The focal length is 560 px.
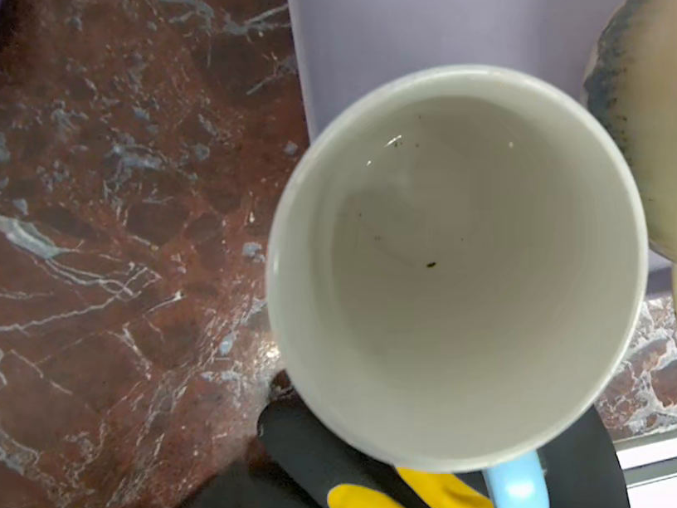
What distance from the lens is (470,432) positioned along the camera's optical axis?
13.0cm

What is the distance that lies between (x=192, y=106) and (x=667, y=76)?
0.531 feet

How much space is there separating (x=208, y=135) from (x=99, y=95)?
3.5cm

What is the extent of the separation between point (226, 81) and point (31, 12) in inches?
2.35

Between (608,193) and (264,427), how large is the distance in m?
0.15

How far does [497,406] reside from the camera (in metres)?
0.14

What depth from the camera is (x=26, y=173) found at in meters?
0.23

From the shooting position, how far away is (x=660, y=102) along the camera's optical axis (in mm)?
129

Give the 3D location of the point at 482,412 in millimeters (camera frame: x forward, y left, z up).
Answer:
(135, -35, -36)

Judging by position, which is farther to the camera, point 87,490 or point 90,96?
point 87,490

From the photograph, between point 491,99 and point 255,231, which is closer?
point 491,99

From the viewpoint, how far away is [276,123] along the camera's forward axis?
0.22 m

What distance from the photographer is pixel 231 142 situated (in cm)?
22.1

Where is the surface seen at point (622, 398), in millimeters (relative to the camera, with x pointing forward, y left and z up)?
(239, -129, -64)

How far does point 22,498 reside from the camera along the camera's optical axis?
25.4 centimetres

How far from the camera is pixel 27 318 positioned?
23.9 cm

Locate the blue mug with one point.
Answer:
(456, 260)
